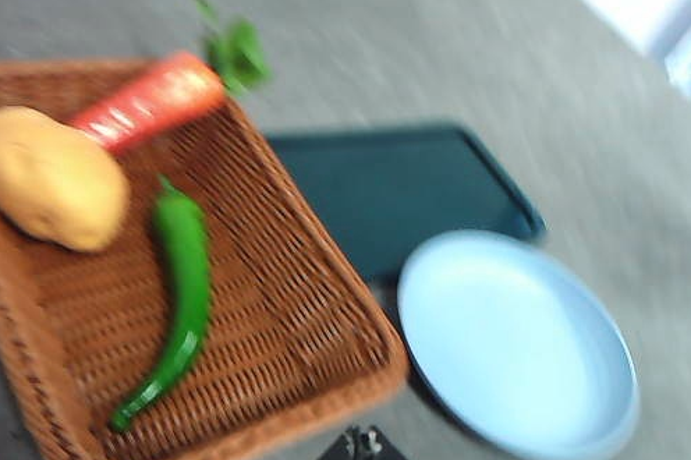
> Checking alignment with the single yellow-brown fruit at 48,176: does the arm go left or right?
left
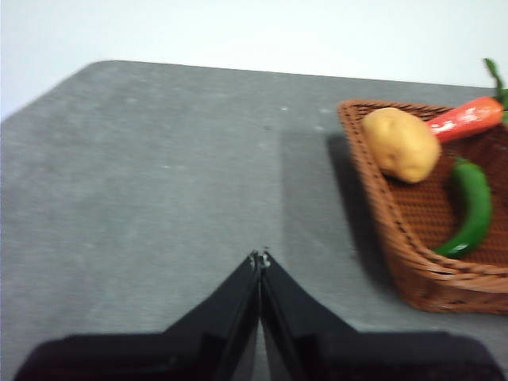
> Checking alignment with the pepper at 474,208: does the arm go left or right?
right
